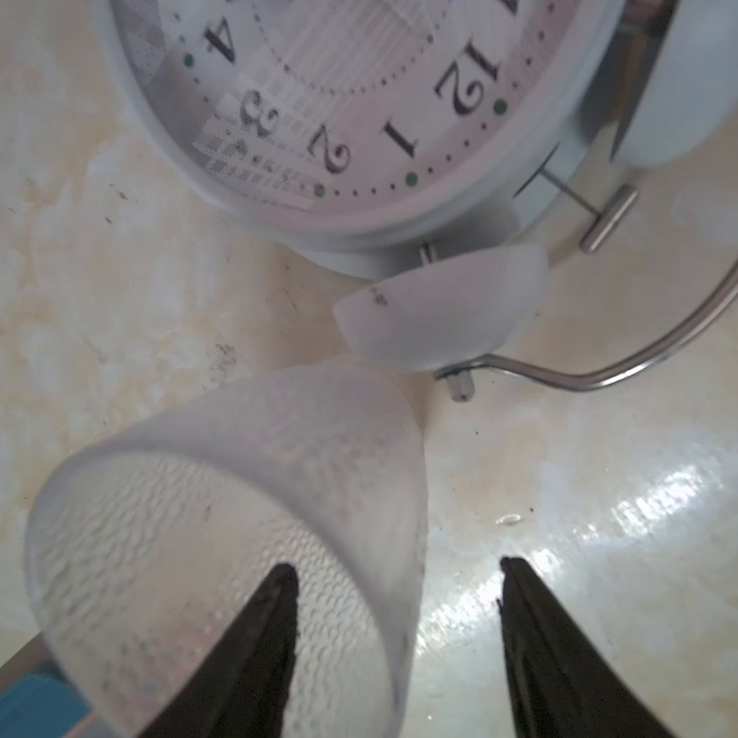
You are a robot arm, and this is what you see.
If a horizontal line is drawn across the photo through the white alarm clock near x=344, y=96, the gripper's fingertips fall below it.
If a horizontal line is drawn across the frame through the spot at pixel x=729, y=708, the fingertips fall above it.
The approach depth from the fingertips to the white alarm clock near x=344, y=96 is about 3.5 centimetres.
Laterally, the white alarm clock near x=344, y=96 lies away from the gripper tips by 1.1 centimetres left.
